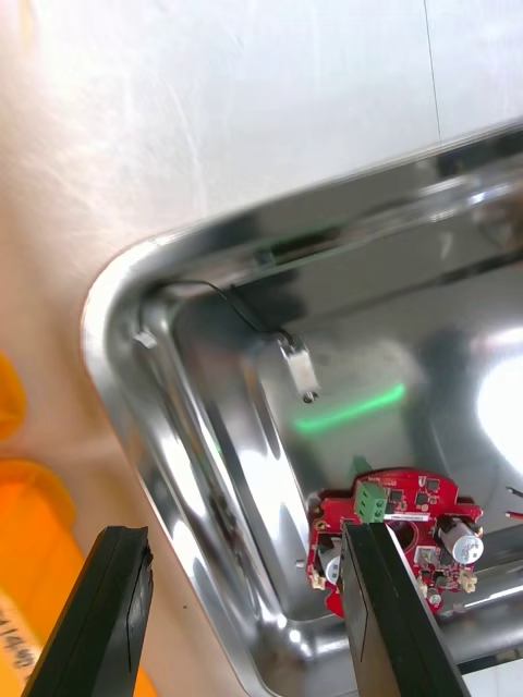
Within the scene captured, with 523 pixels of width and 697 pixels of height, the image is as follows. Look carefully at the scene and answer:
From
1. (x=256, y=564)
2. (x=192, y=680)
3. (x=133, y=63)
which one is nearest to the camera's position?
(x=133, y=63)

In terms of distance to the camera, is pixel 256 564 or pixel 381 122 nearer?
pixel 381 122

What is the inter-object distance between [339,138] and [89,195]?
99 mm

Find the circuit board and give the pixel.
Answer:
[399,533]

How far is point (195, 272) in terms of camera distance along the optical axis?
16.5cm

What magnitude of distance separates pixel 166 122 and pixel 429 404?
16.8cm

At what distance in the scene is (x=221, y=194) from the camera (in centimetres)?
16.8

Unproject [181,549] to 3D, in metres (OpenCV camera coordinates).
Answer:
(-0.030, 0.092, 0.186)

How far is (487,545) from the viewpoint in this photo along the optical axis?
0.234 meters

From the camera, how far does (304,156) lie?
0.541 ft

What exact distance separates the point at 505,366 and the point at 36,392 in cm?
21.5

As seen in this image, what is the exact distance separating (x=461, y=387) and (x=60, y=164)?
19.7 centimetres

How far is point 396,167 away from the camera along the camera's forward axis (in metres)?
0.139

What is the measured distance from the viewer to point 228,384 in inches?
7.59

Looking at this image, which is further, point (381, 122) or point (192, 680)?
point (192, 680)

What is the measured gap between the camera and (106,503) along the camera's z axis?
0.693 feet

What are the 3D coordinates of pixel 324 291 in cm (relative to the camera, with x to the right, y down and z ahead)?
(3.1, -2.0, 18.2)

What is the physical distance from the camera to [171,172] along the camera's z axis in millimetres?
165
